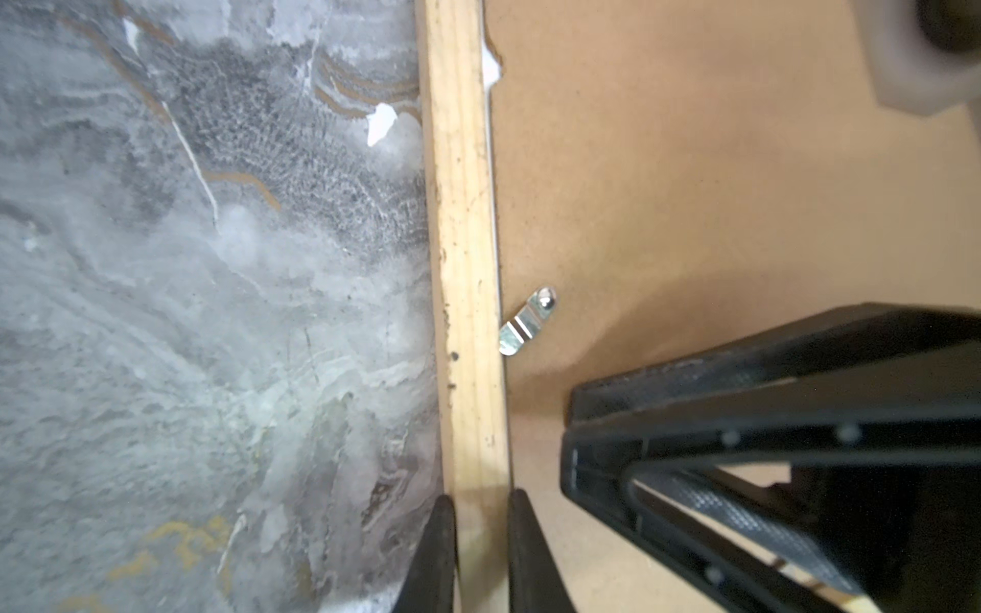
Is the gap between the fingertips and the small metal clip at pixel column 522, row 326 smaller than 7 centimetres?
Answer:
Yes
